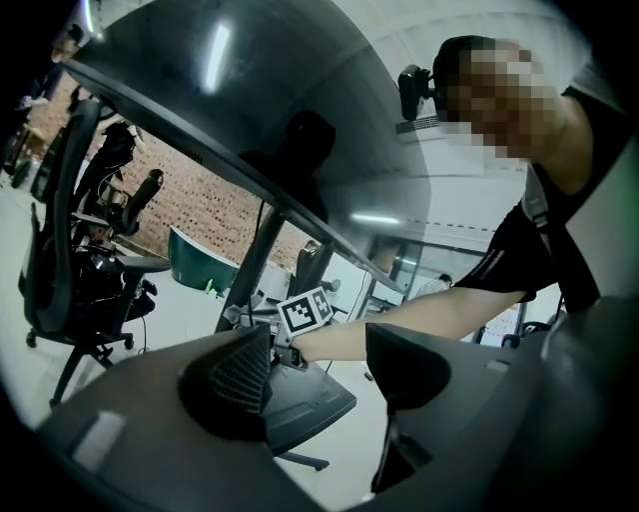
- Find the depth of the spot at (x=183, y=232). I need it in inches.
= 77.8
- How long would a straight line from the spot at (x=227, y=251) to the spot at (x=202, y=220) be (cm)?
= 71.5
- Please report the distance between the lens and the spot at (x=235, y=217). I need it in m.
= 2.554
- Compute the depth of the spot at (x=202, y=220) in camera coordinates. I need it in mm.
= 2161
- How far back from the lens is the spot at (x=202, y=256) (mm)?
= 1796
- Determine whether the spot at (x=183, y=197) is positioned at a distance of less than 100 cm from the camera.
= No.
